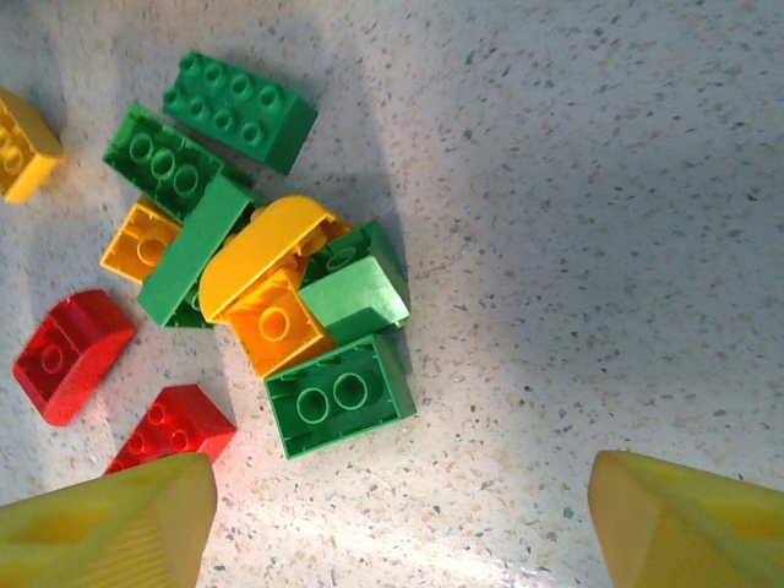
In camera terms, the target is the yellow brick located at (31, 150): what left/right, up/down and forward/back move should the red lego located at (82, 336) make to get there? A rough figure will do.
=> left 4 cm, then up 9 cm, then forward 3 cm
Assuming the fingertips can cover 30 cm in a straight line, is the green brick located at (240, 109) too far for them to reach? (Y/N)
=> N
